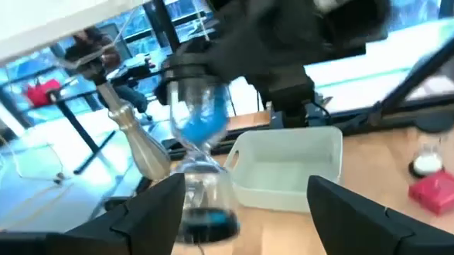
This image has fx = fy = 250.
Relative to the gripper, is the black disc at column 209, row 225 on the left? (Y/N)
Y
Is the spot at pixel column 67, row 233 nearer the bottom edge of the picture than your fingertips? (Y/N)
Y
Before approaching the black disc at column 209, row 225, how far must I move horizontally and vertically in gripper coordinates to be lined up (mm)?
left by 17 millimeters and down by 33 millimeters
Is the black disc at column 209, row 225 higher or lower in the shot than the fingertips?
lower
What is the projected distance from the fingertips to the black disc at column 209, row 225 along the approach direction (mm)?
15 millimeters
